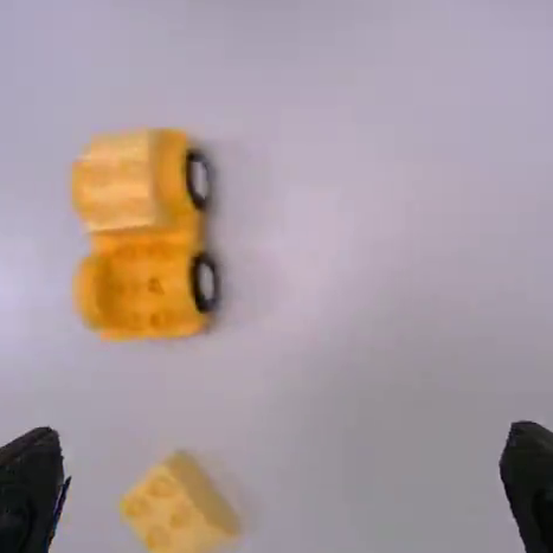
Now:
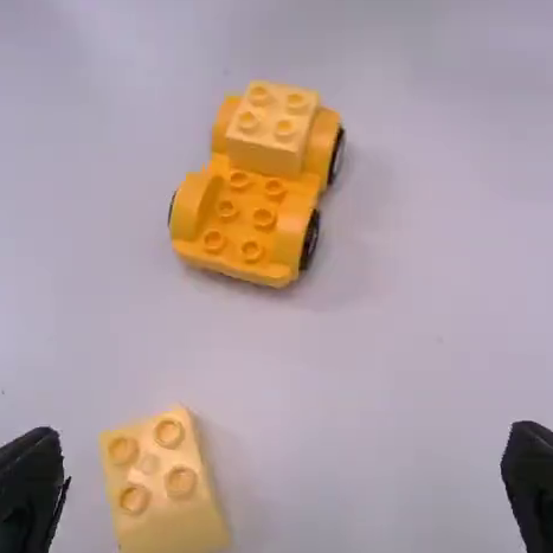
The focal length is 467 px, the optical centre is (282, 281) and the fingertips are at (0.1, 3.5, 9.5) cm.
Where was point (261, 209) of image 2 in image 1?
[151, 275]
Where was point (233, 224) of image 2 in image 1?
[136, 297]
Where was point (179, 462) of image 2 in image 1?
[174, 503]
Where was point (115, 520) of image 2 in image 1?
out of view
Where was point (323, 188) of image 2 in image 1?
[200, 221]
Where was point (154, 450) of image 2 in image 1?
[156, 501]
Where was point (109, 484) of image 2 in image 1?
[138, 533]
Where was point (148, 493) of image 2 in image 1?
[163, 530]
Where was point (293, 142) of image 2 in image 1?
[145, 213]
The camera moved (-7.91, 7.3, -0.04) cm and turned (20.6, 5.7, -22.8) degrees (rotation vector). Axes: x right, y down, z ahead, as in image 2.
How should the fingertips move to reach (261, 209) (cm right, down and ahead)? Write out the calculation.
In image 1: (151, 275)
Lens distortion: small
With the camera's turn undone = (151, 275) rotated by (-20.6, -5.7, 22.8) degrees = (72, 382)
Shift in x = 72 - 261 = -189 px
Pixels from centre = 72 - 282 = -210 px
Depth = (focal length * move right - pixels from centre * move ahead) / shift = (467 * (-7.91) - (-210) * (-0.04)) / (-189) = (-3693.97 - 8.4) / (-189) = -3702.37 / (-189) = 19.6 cm
Right of the camera = (x - centre x) * depth / focal length = (261 - 282) * 19.6 / 467 = -0.9 cm
Down from the camera = (y - centre y) * depth / focal length = (209 - 281) * 19.6 / 467 = -3.0 cm
From the fingertips = (right, down, depth) - fingertips = (-0.9, -3.0, 19.6) - (0.1, 3.5, 9.5) = (-1.0, -6.5, 10.1) cm
Is that point where the fingertips would close? no
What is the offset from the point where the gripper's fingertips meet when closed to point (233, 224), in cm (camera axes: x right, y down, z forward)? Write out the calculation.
In image 1: (136, 297)
Lens distortion: small
With the camera's turn undone = (136, 297) rotated by (-20.6, -5.7, 22.8) degrees = (45, 398)
Shift in x = 45 - 233 = -188 px
Pixels from centre = 45 - 282 = -237 px
Depth = (focal length * move right - pixels from centre * move ahead) / shift = (467 * (-7.91) - (-237) * (-0.04)) / (-188) = (-3693.97 - 9.48) / (-188) = -3703.45 / (-188) = 19.7 cm
Right of the camera = (x - centre x) * depth / focal length = (233 - 282) * 19.7 / 467 = -2.1 cm
Down from the camera = (y - centre y) * depth / focal length = (224 - 281) * 19.7 / 467 = -2.4 cm
From the fingertips = (right, down, depth) - fingertips = (-2.1, -2.4, 19.7) - (0.1, 3.5, 9.5) = (-2.2, -5.9, 10.2) cm
Is that point where the fingertips would close? no
